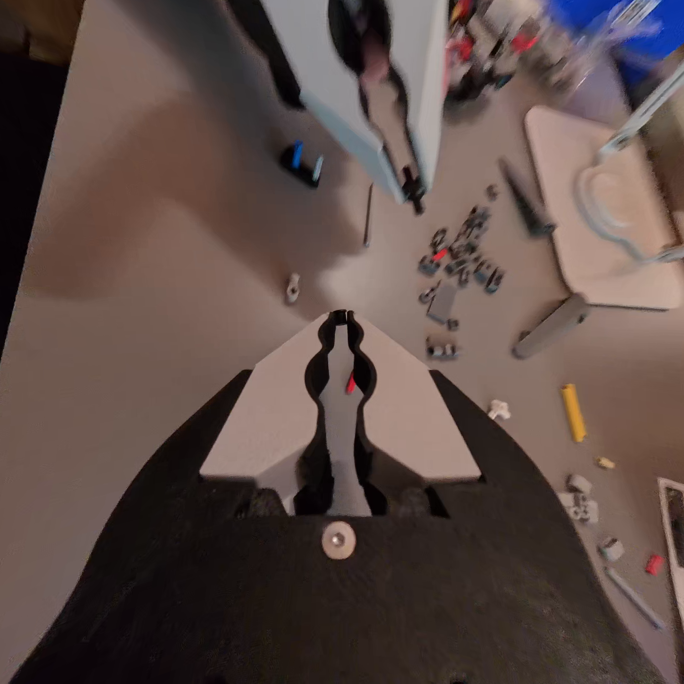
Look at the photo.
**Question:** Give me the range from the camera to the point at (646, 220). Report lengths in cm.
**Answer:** 32 centimetres

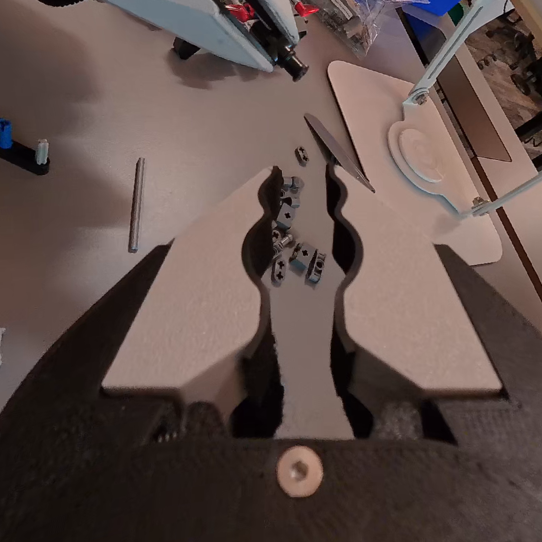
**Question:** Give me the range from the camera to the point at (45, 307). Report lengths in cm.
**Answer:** 18 centimetres

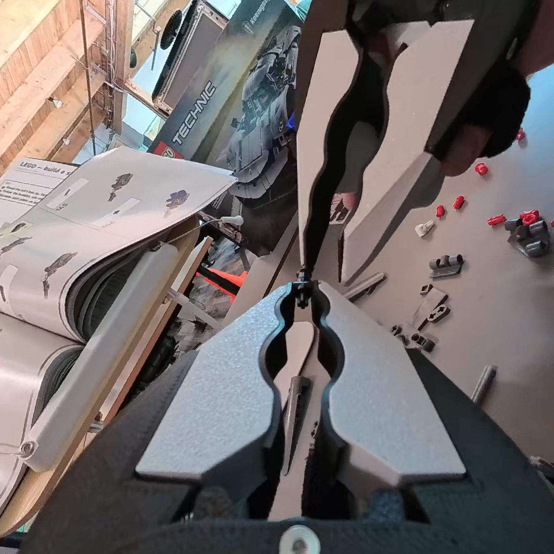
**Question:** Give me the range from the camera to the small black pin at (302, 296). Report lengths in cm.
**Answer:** 14 centimetres

